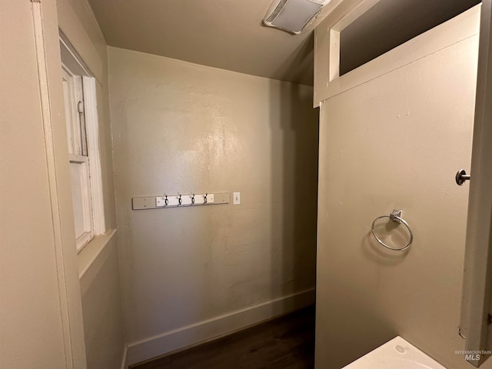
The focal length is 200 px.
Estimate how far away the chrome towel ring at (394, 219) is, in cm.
90.0
